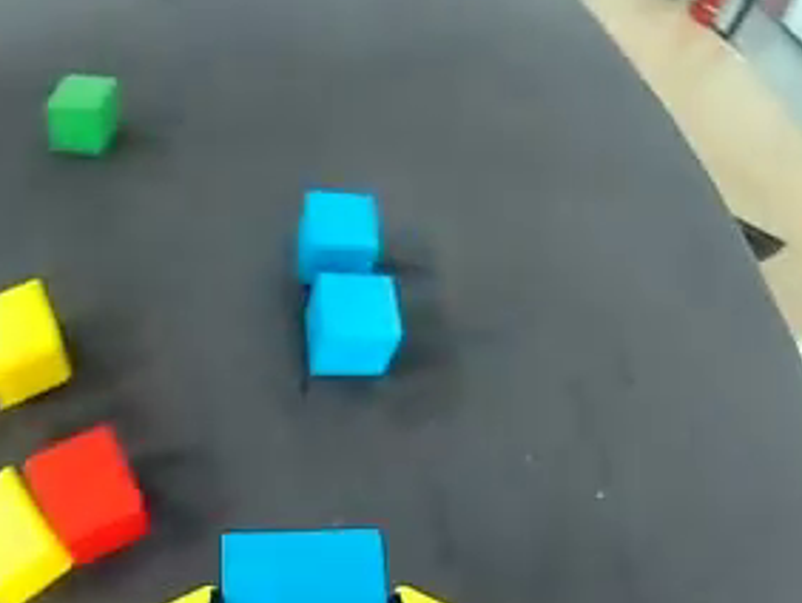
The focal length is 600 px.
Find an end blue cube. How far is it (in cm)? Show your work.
Position in the image: (339, 228)
Endpoints: (300, 237), (379, 237)
Apparent size = 379 - 300 = 79 px
Actual size ≈ 3.3 cm
Distance = focal length * actual size / apparent size = 600 * 3.3 / 79 = 25.1 cm
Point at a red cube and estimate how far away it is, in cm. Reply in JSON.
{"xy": [86, 490], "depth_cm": 17.0}
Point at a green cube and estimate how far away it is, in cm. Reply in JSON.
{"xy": [86, 100], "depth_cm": 26.2}
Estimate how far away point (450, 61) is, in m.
0.389
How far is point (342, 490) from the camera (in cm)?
21.4
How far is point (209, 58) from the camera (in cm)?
34.2
